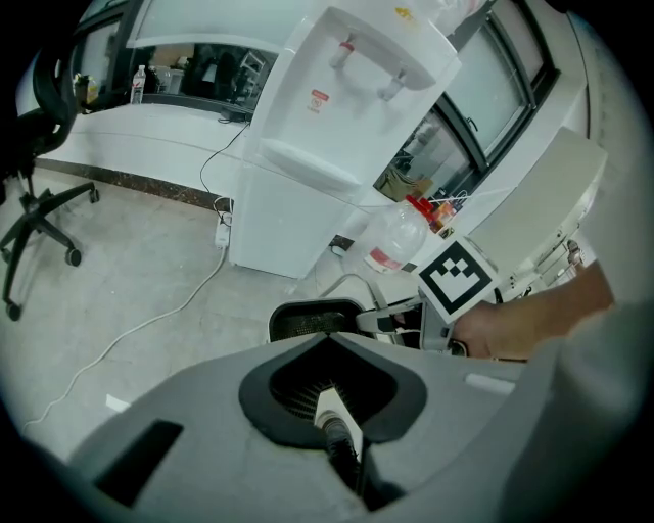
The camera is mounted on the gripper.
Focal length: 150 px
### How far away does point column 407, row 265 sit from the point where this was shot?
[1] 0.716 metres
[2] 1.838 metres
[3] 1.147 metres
3

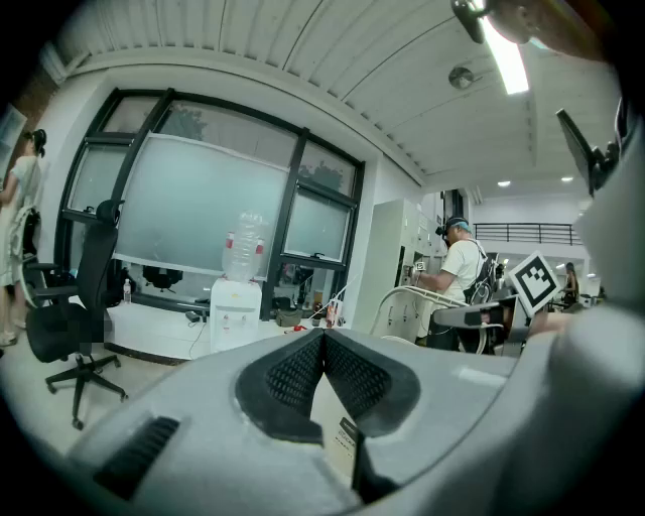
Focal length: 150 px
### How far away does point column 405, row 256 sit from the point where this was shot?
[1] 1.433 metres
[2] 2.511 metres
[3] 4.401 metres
1

